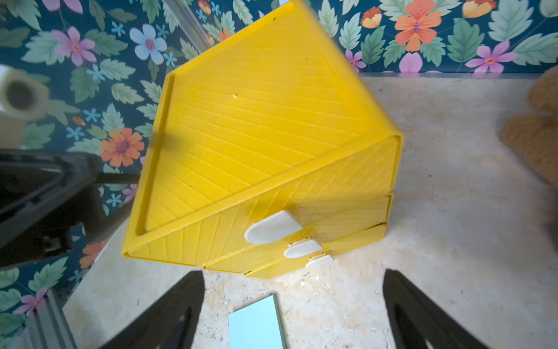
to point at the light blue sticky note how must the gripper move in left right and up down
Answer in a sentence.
Correction is 48 mm to the left and 216 mm down.
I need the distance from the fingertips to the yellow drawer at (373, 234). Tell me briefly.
178 mm from the fingertips.
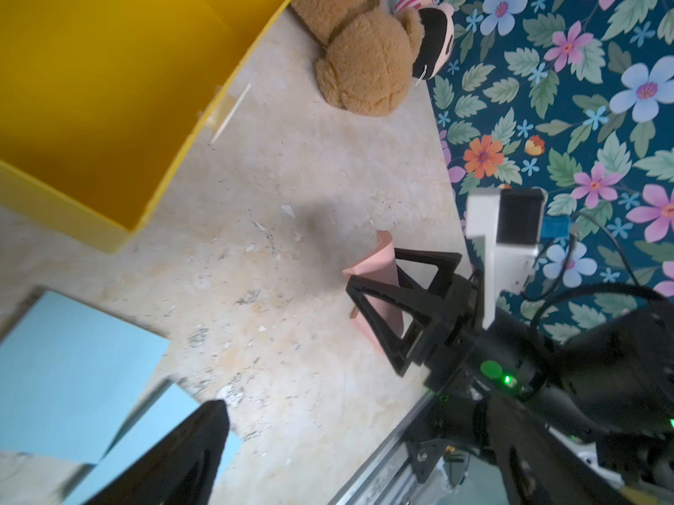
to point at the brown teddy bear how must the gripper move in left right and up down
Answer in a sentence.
Correction is 8 mm to the right and 149 mm up.
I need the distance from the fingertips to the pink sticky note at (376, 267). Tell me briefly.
152 mm from the fingertips.
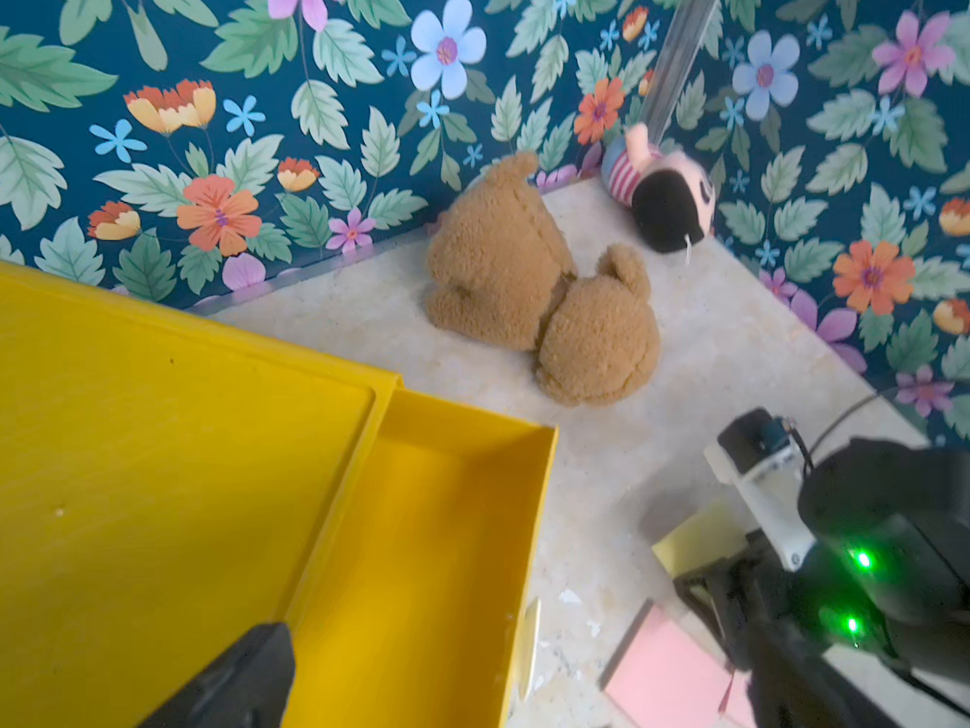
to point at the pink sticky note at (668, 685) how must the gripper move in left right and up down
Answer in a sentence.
Correction is 113 mm to the right and 293 mm down.
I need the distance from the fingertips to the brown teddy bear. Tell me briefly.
368 mm from the fingertips.
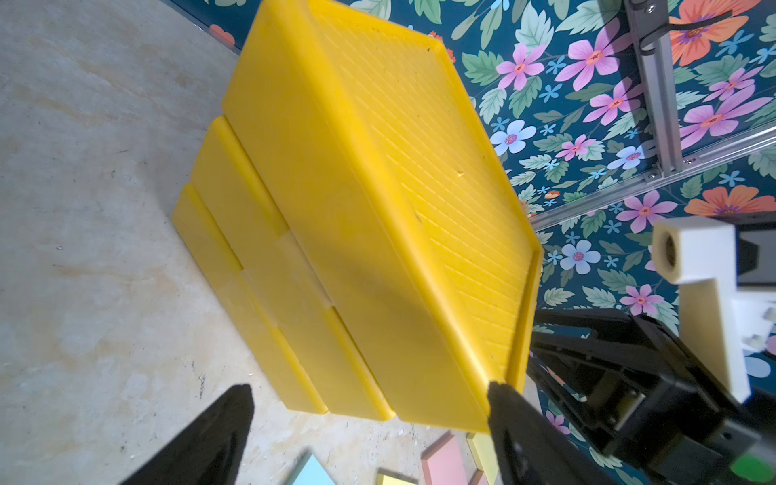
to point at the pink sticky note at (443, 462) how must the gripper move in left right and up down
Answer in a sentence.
Correction is 98 mm to the right and 348 mm down.
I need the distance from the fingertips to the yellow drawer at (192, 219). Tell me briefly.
200 mm from the fingertips.
